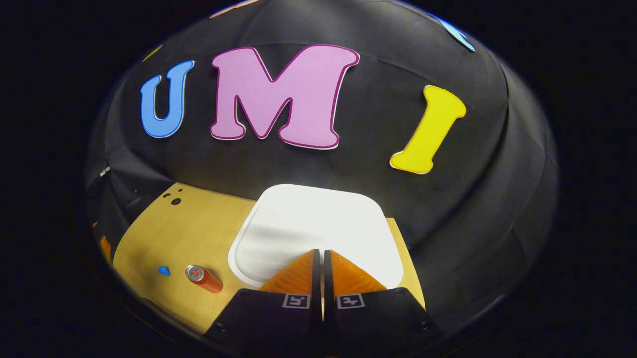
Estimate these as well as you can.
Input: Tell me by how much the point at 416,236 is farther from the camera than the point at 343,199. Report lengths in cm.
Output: 34.8 centimeters
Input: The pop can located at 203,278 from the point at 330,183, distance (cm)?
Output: 45.8 centimeters
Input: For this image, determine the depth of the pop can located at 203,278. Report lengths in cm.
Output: 21.2 centimeters
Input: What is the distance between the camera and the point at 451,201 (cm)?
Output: 48.0 centimeters
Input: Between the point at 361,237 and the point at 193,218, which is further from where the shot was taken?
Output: The point at 193,218
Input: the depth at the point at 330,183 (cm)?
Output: 48.5 centimeters
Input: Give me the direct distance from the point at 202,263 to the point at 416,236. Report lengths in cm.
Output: 88.0 centimeters
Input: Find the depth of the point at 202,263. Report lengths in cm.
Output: 32.7 centimeters
